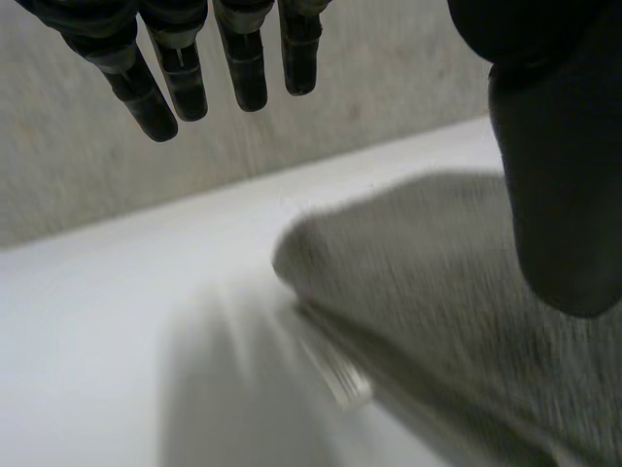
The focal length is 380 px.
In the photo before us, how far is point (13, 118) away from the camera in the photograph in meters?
0.538

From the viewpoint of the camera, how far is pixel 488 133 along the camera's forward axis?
73.6cm

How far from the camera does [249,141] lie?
66.4 centimetres

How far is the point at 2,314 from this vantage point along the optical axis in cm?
34.7

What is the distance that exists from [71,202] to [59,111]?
0.450 feet

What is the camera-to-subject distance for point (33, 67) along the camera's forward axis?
0.528 meters

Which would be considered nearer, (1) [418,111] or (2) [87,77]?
(2) [87,77]

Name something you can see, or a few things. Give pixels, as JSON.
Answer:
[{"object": "small pale tag", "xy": [335, 374]}]

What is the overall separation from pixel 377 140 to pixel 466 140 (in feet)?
0.539

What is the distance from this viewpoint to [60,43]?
1.740 ft

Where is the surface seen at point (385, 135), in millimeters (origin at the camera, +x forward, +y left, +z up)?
(753, -145, 199)

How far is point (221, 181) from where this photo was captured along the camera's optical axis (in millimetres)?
668

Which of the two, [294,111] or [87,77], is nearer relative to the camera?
[87,77]

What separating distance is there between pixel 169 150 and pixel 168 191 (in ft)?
0.223

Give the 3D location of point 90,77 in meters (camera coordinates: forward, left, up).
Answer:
(0.554, 0.324, 0.234)

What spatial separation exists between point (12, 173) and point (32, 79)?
0.459ft

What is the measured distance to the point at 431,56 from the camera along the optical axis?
0.737 meters

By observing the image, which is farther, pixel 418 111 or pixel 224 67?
pixel 418 111
